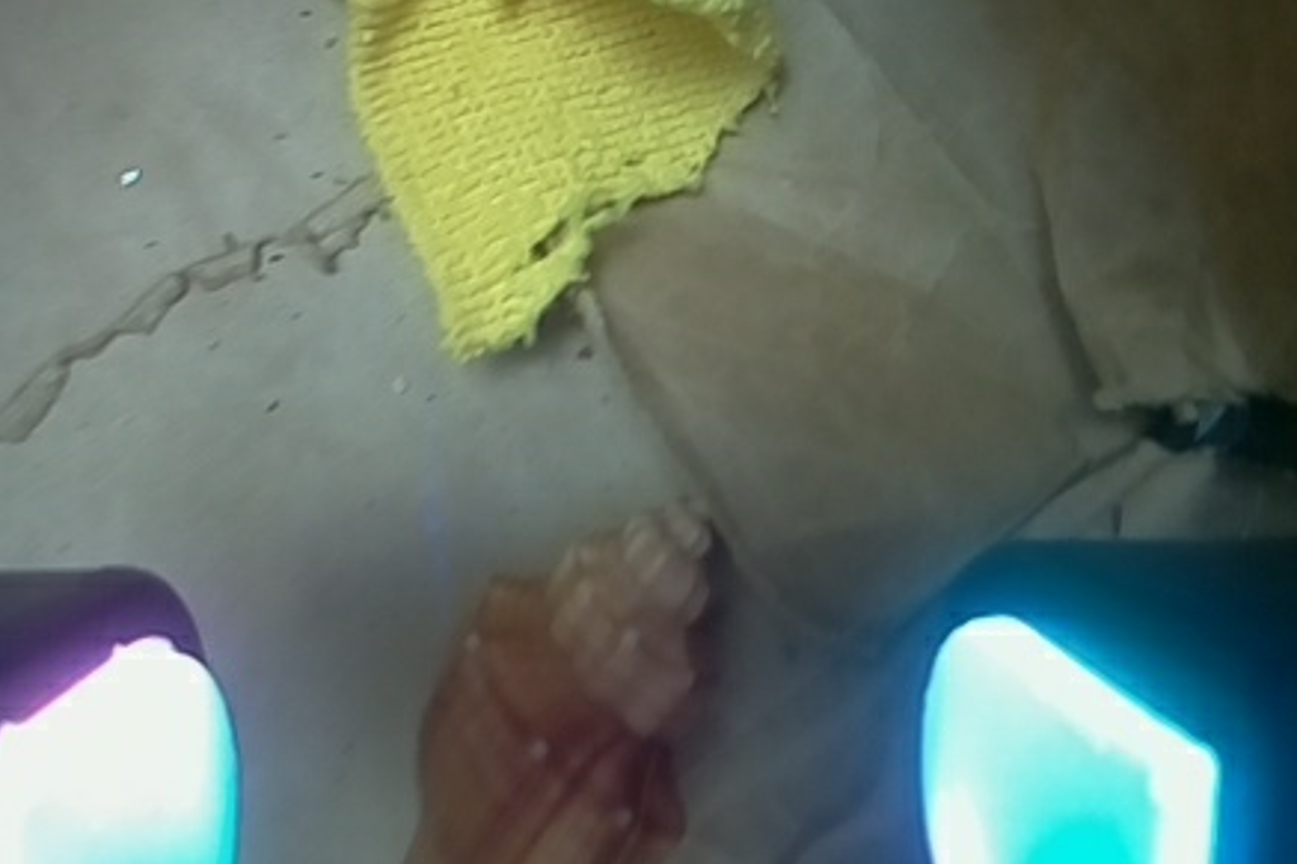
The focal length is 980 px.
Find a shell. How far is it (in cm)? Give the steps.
Position in the image: (571, 678)
Opposite edges: (424, 718), (678, 790)
Size in the image = √((678 − 424)² + (790 − 718)²) = 264 px
True size ≈ 2.9 cm
Depth = focal length × true size / size in the image = 980 × 2.9 / 264 = 10.8 cm
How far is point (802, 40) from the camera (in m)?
0.132
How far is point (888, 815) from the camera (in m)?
0.123
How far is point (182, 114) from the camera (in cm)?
12.9
